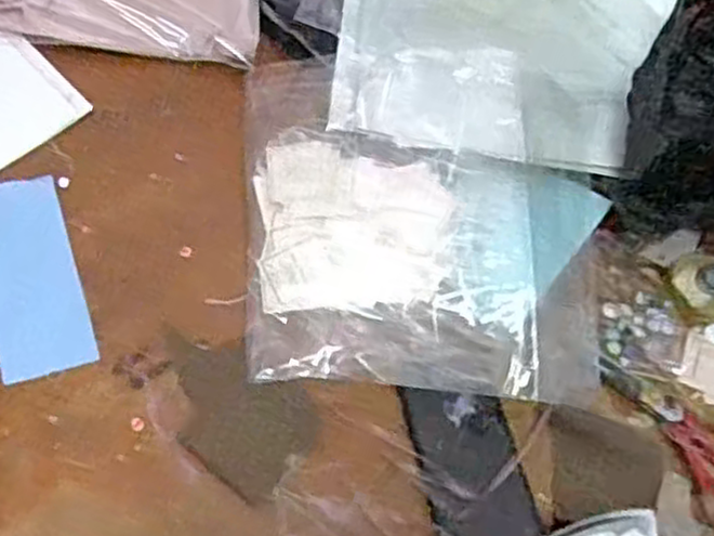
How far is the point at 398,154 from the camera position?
72.5 centimetres

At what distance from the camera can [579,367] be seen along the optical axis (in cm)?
69.3

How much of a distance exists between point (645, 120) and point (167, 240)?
42.1 cm

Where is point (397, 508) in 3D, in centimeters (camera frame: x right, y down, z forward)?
(2.6, 18.1, 62.5)

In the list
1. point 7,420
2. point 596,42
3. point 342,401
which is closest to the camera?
point 7,420

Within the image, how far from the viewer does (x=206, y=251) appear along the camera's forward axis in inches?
27.04

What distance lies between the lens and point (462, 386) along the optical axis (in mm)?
652

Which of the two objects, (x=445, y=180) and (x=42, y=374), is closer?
(x=42, y=374)

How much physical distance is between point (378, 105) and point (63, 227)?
0.991 ft

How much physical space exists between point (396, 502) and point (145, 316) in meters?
0.247

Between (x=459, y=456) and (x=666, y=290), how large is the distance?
24.4 centimetres

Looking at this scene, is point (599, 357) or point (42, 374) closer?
point (42, 374)

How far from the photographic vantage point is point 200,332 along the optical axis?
655mm

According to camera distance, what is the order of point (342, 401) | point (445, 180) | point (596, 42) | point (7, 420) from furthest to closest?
point (596, 42)
point (445, 180)
point (342, 401)
point (7, 420)

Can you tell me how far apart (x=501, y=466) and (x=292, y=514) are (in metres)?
0.163

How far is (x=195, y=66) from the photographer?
0.767 metres

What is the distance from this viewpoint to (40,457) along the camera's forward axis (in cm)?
58.3

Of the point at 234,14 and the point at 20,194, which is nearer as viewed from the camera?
the point at 20,194

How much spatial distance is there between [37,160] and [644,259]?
21.63 inches

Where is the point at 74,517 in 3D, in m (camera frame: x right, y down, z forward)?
(-0.212, 0.188, 0.573)

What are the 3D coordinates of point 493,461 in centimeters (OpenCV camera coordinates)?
(9.8, 14.6, 64.4)

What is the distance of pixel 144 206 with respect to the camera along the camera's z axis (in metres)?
0.695

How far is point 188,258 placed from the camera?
2.239ft
